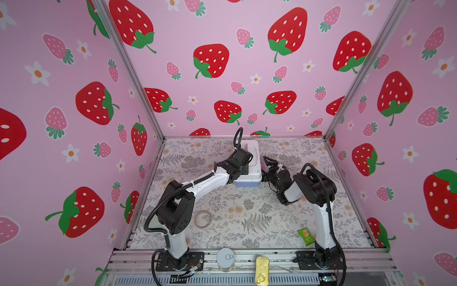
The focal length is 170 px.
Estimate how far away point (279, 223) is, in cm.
86.3
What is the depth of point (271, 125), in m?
1.210
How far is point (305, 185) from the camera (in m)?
0.612
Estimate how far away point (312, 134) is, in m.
1.276
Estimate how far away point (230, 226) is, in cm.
85.9
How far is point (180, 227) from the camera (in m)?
0.500
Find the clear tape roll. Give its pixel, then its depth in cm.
(202, 218), 88.2 cm
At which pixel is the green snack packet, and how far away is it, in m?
(308, 239), 0.801 m
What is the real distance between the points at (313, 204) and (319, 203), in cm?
2.4
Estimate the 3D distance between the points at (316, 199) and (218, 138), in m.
0.805
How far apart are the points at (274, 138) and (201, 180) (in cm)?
81.6
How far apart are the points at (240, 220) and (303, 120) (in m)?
0.770
